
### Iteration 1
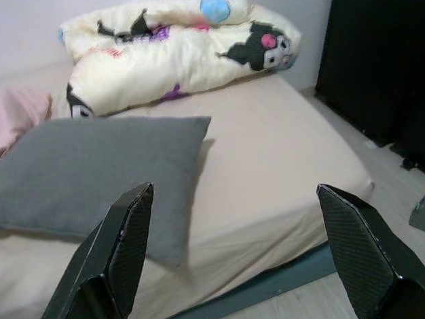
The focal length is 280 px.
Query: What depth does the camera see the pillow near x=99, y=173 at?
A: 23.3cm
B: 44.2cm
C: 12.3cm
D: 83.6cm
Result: B
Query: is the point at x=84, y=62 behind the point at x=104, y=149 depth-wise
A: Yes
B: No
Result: A

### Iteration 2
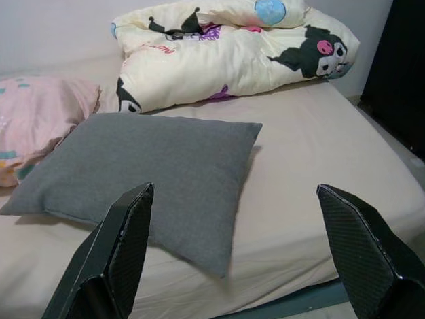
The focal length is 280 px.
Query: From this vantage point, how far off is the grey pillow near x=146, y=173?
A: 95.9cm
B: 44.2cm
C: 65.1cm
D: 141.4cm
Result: B
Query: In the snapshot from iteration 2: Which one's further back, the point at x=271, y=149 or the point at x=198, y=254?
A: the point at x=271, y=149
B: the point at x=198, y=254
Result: A
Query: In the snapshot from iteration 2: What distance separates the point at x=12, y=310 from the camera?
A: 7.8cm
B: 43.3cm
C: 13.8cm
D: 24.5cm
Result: B
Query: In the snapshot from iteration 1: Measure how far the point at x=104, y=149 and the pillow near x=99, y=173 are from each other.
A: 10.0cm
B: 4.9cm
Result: B
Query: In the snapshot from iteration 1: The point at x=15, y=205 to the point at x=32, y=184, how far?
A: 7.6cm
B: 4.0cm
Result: B
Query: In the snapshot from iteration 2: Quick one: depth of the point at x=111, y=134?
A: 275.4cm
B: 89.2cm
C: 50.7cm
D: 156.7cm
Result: C
